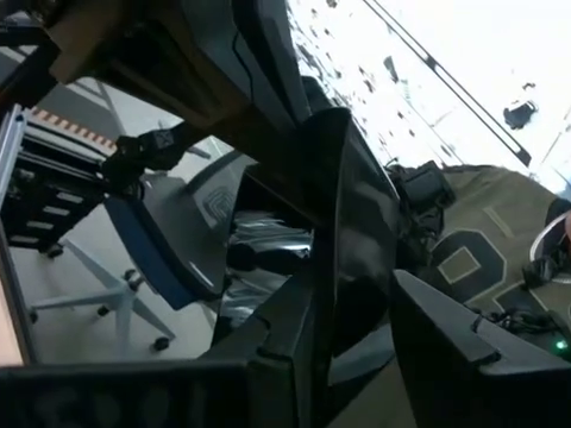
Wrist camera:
Along the camera's viewing axis, pixel (129, 221) is 1422 mm out.
The actual distance between pixel (54, 303) and pixel (33, 246) is close to 842 mm.
Judging by eye, pixel (271, 156) is 131 mm from the camera.
Between pixel (33, 246) and pixel (105, 71), the one lying at greater depth is pixel (33, 246).
